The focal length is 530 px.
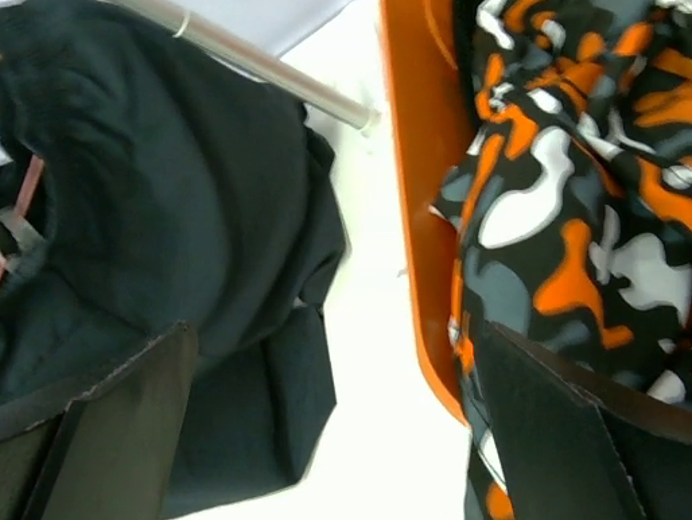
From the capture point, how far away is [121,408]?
0.324ft

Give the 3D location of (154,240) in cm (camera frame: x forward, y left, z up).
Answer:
(42.1, 15.4, 1.6)

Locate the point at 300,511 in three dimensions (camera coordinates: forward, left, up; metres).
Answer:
(0.552, 0.048, -0.264)

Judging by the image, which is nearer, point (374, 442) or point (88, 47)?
point (88, 47)

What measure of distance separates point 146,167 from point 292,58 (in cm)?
39.3

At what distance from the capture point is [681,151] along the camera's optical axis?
24.9 cm

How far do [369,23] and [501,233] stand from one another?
1.581 feet

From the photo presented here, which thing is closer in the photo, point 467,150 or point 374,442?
point 467,150

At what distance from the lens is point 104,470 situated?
0.299ft

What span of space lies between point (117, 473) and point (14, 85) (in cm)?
37.7

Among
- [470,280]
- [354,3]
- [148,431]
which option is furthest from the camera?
[354,3]

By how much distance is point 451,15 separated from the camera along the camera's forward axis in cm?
41.2

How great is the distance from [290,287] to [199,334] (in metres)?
0.111

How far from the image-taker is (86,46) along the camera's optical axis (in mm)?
401

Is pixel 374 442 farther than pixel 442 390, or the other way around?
pixel 374 442

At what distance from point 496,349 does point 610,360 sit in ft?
0.397

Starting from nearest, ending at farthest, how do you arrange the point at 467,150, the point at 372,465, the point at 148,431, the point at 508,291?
the point at 148,431
the point at 508,291
the point at 467,150
the point at 372,465

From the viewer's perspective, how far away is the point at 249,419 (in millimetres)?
526

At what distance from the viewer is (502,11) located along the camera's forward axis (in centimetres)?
32.2

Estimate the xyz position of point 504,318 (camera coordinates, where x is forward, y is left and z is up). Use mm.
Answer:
(211, -63, -23)

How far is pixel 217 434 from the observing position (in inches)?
19.77

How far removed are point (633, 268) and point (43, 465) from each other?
24.9 cm

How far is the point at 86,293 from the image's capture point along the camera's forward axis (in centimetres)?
40.0
